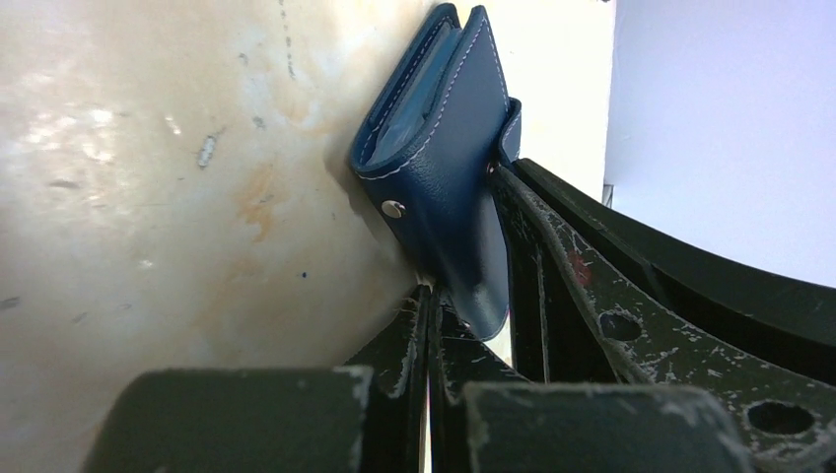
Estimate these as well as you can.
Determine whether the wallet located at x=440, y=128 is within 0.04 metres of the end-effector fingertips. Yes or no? no
